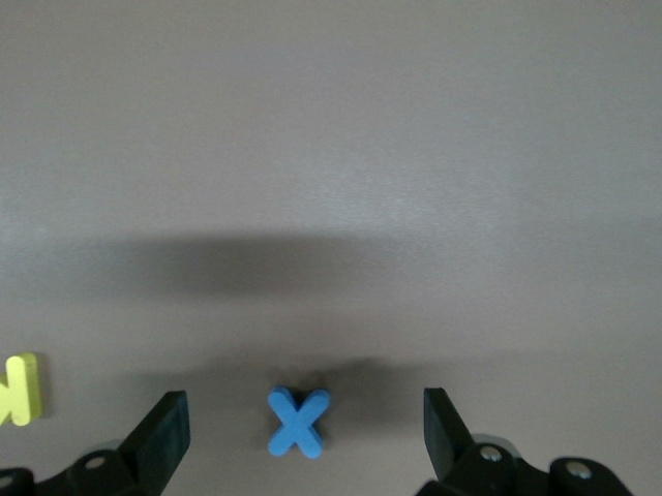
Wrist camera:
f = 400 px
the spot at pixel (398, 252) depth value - 19 cm.
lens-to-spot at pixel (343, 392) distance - 20 cm.
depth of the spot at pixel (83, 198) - 19 cm.
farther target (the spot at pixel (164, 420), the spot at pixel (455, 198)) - The spot at pixel (455, 198).
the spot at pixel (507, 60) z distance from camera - 19 cm.
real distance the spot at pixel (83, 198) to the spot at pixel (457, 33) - 20 cm.
